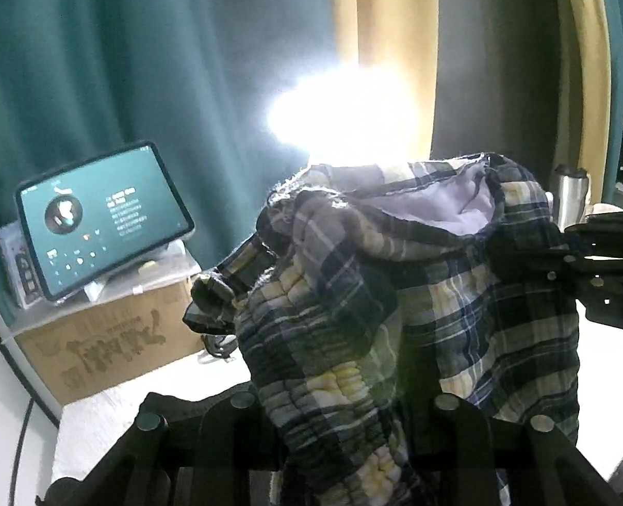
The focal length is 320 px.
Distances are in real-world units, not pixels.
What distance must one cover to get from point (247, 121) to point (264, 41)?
12.3cm

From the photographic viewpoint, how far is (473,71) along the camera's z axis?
0.653m

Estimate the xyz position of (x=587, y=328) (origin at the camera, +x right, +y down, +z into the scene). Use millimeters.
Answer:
(413, 112, 336)

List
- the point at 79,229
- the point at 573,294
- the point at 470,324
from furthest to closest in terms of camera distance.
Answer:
the point at 79,229
the point at 573,294
the point at 470,324

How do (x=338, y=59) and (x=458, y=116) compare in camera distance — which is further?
(x=458, y=116)

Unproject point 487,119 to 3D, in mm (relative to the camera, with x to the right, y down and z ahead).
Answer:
(472, -374, 722)

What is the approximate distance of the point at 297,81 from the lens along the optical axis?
1.311 ft

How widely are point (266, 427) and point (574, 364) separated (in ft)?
0.477

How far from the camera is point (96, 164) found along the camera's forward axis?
1.154 ft

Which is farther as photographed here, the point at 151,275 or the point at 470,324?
the point at 151,275

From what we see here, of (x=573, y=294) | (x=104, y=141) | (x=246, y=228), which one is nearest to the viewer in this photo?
(x=573, y=294)

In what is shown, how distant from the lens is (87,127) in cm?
35.7

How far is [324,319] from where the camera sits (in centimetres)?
7.7

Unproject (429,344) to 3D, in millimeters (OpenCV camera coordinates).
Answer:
(39, 30, 97)

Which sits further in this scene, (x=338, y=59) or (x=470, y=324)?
(x=338, y=59)

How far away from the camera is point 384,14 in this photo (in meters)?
0.432

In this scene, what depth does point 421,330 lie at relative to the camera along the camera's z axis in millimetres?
96

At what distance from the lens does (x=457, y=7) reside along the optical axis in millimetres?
573

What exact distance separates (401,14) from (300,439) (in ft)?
2.017

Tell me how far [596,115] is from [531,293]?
0.949 m

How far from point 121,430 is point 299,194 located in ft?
1.204

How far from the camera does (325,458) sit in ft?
0.211

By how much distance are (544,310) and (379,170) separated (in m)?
0.119
